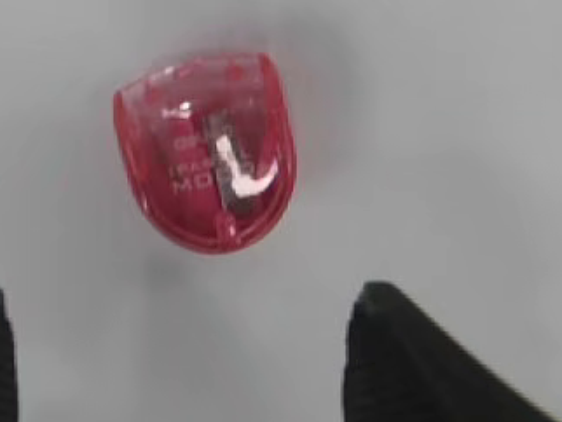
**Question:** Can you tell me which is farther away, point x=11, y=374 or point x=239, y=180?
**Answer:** Point x=239, y=180.

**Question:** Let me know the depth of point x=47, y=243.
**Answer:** 20.2 cm.

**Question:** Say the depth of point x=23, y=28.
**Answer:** 18.4 cm.

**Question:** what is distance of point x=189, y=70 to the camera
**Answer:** 17.8 cm.

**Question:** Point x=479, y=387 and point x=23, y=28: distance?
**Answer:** 13.3 cm.

